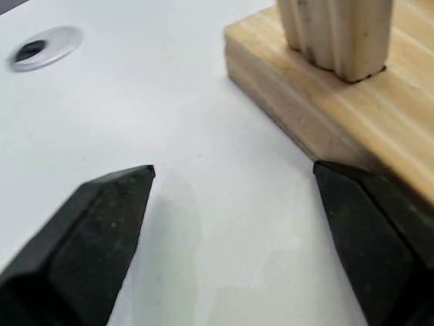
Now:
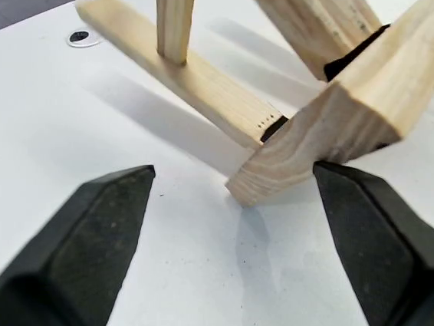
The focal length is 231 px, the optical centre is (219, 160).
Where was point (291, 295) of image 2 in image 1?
out of view
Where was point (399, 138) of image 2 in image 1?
moved
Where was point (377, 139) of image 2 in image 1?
moved
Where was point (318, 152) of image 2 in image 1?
moved
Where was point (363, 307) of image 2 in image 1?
on the gripper
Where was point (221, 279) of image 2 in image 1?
out of view
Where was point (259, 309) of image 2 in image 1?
out of view
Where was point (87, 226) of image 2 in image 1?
on the gripper
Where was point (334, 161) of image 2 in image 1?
on the gripper
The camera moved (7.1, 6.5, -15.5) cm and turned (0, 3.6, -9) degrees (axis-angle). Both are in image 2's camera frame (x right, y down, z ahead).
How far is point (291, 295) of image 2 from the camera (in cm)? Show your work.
Match in image 1: out of view, so can't triangulate
Depth by eye ≈ 15.8 cm
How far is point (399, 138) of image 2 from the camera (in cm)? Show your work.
Match in image 1: it moved, so can't triangulate
Depth by eye ≈ 7.5 cm
